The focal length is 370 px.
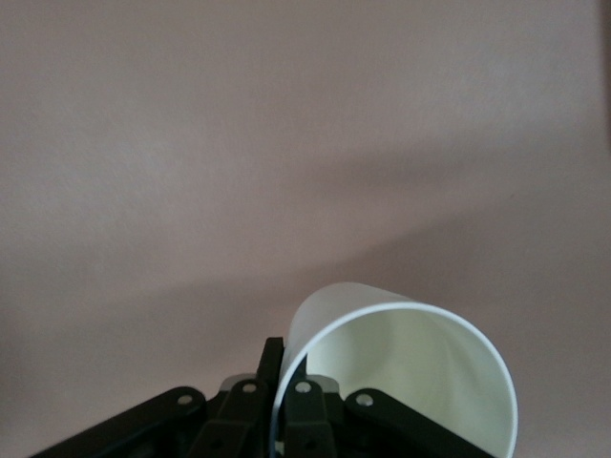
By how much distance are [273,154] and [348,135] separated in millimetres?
60

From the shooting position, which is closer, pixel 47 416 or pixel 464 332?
pixel 464 332

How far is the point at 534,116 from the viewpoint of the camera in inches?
11.64

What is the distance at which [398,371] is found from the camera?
0.192m

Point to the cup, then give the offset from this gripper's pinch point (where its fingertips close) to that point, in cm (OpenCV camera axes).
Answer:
(410, 372), offset (6.2, 0.8, 2.1)

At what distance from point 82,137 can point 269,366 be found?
24.1 centimetres

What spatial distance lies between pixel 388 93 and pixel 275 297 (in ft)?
0.606

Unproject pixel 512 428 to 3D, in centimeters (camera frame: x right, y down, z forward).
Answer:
(6.8, 6.5, 12.2)

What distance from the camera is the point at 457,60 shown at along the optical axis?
11.21 inches

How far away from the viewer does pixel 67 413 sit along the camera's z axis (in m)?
0.311

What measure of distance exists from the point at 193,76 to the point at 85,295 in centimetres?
19.2

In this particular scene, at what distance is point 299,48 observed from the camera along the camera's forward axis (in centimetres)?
27.6

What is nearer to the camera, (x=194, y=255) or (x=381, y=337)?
(x=381, y=337)

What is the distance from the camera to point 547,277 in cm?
31.9

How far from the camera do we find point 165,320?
0.303 metres

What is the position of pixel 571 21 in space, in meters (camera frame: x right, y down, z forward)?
(0.204, -0.165, 0.286)

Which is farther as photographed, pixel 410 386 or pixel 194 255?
pixel 194 255

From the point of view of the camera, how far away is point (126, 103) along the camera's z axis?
0.274 m
